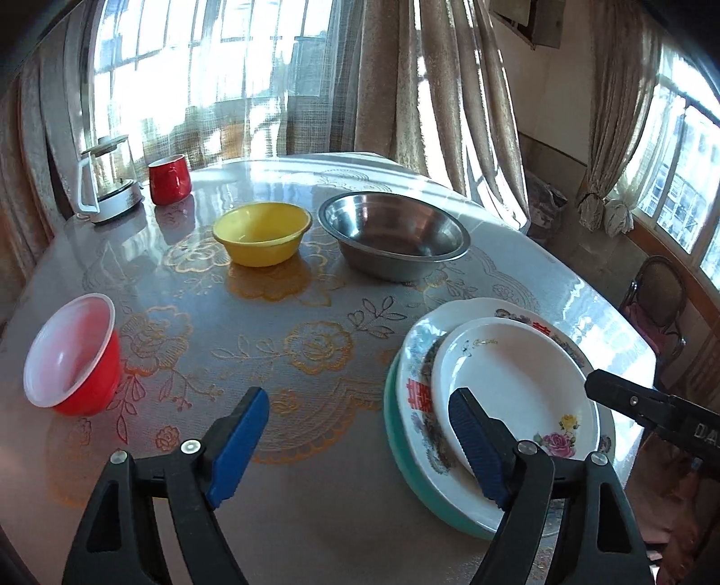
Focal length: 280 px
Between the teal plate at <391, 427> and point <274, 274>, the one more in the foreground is the teal plate at <391, 427>.
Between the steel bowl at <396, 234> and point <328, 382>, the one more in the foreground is point <328, 382>.
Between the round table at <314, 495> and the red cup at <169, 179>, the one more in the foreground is the round table.
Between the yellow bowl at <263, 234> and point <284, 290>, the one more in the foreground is point <284, 290>.
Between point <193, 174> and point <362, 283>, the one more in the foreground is point <362, 283>.
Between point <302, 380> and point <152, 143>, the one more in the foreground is point <302, 380>.
